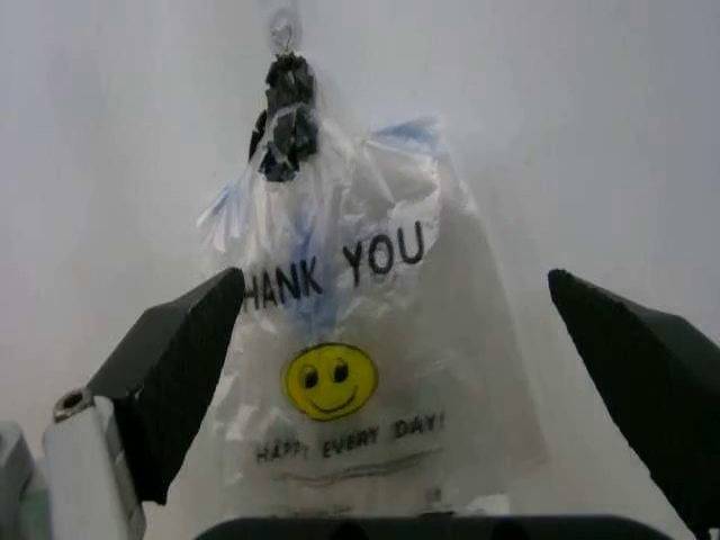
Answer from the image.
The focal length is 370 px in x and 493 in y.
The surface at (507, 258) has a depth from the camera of 37.8 cm.
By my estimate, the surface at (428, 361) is 35.3 cm from the camera.
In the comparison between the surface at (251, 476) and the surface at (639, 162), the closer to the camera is the surface at (639, 162).
